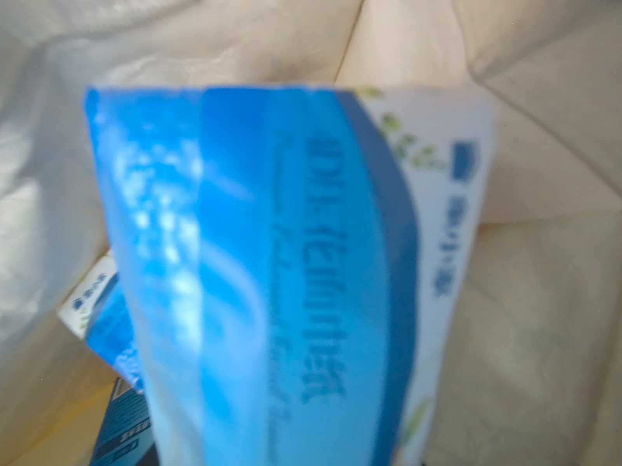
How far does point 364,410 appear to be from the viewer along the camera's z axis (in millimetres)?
50

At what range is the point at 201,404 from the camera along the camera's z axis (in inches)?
2.00

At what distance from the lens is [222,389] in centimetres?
4.8

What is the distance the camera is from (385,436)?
54 millimetres

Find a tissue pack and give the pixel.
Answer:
(280, 263)

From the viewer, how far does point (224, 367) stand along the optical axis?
4.8cm

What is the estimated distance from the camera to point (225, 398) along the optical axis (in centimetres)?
4.8

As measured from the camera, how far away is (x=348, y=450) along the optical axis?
0.05 metres

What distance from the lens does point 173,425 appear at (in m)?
0.05
